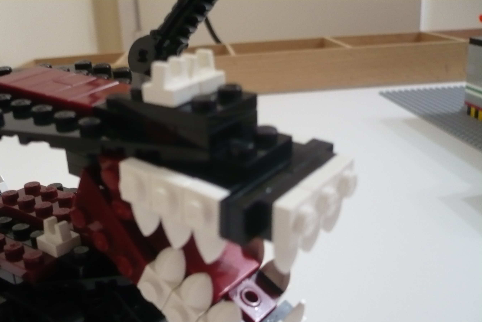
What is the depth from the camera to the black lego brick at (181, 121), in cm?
11.6
